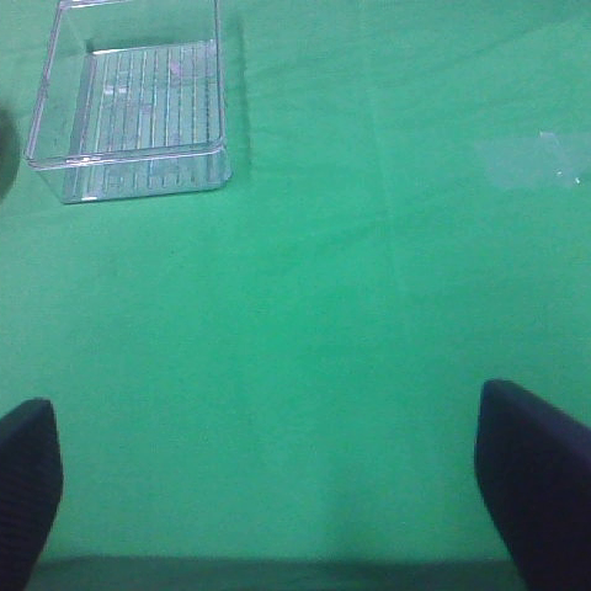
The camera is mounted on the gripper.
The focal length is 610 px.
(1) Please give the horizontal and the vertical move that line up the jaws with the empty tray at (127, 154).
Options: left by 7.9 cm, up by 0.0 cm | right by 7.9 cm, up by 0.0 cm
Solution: left by 7.9 cm, up by 0.0 cm
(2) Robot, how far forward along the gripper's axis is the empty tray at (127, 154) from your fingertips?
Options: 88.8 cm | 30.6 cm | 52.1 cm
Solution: 30.6 cm
